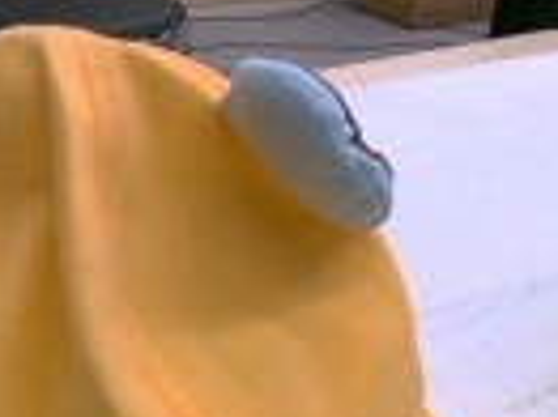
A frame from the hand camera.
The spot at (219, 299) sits 0.20 m from the camera.
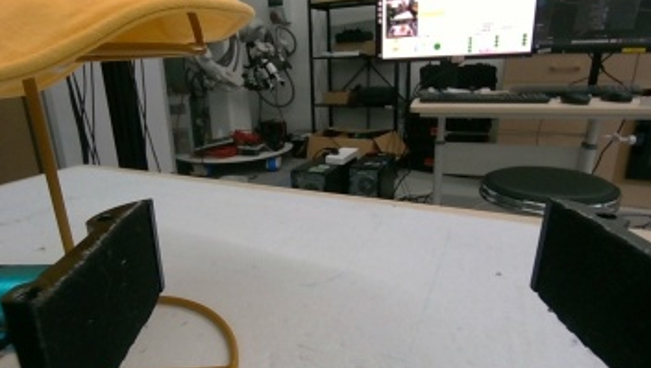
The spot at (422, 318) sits 0.28 m from the camera.
